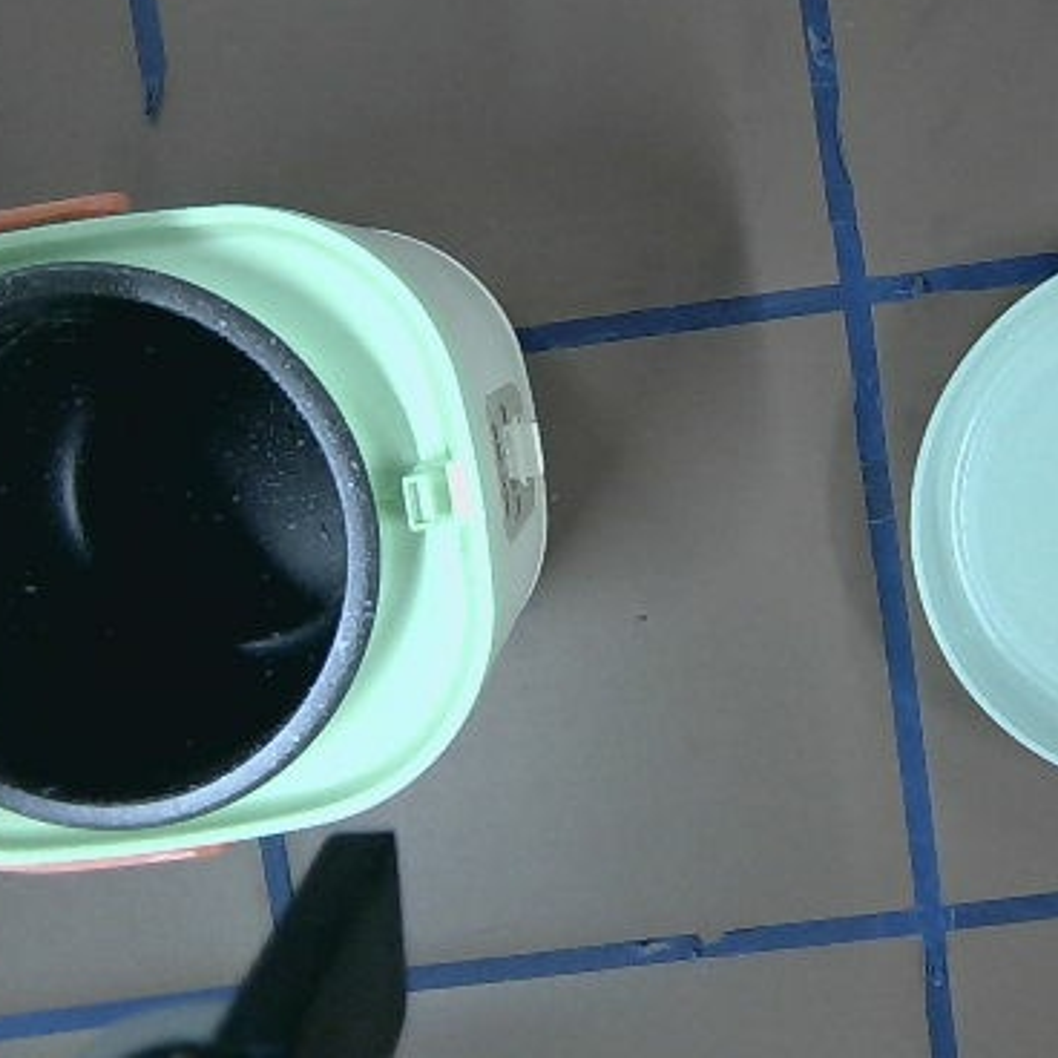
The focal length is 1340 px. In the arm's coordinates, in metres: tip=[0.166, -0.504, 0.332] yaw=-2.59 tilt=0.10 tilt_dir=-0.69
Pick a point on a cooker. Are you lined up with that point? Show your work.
Cooker: pixel (122, 541)
Spot straight below the gripper: (765, 510)
Gap right in the image ~ -0.213 m
Gap up in the image ~ 0.002 m
Image right, in the arm's axes = (cos(yaw), sin(yaw)) = (cos(-2.59), sin(-2.59)) = (-0.852, -0.524)
Image up, in the arm's axes = (-sin(yaw), cos(yaw)) = (0.524, -0.852)
Move = gap right * image right + gap up * image up = -0.213 * (-0.852, -0.524) + 0.002 * (0.524, -0.852) = (0.183, 0.110) m
Goal = tip + move = (0.166, -0.504) + (0.183, 0.110) = (0.349, -0.394) m
Length of the move = sqrt(0.183**2 + 0.110**2) = 0.214 m
Lined up (within 0.02 m)? 0.214 >= 0.02, so no
